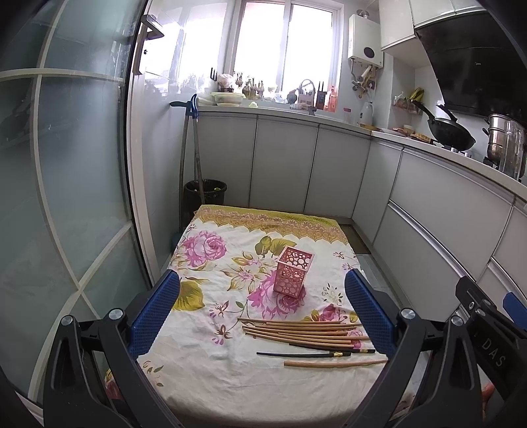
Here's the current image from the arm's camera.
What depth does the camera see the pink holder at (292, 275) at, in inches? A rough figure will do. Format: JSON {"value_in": 18}
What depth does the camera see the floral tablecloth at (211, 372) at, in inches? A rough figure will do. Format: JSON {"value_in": 11}
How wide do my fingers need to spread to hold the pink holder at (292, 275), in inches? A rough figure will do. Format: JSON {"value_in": 3}
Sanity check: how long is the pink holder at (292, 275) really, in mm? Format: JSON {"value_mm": 123}
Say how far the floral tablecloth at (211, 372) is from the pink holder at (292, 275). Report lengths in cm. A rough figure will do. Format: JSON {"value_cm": 28}
